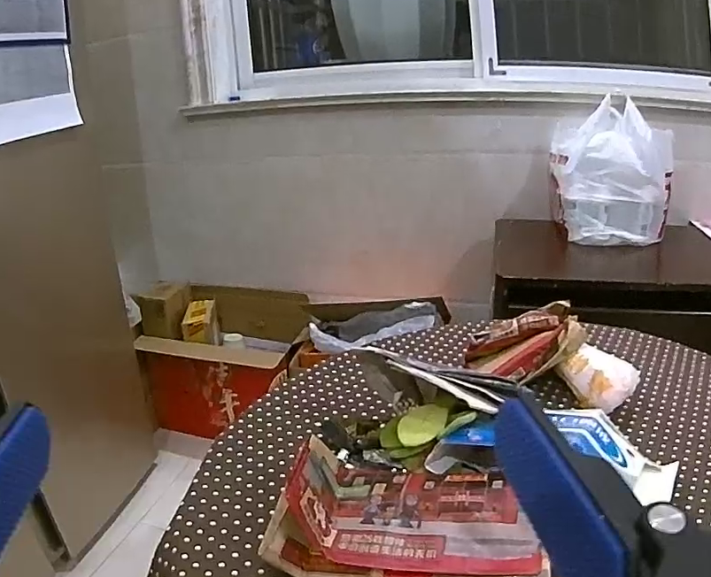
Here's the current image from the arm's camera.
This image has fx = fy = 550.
I'd like the distance from the camera to the point at (536, 96).
=> 1.20 meters
What is the true 3D distance from the point at (77, 111) to the point at (104, 41)?
=> 0.57 meters
Find the depth of the point at (77, 111).
=> 1.00 meters
Estimate the distance that separates the point at (213, 373) and the point at (75, 153).
=> 0.69 meters
If you measured from the camera, how much farther would the point at (388, 193) be than the point at (75, 153)?
=> 0.36 meters
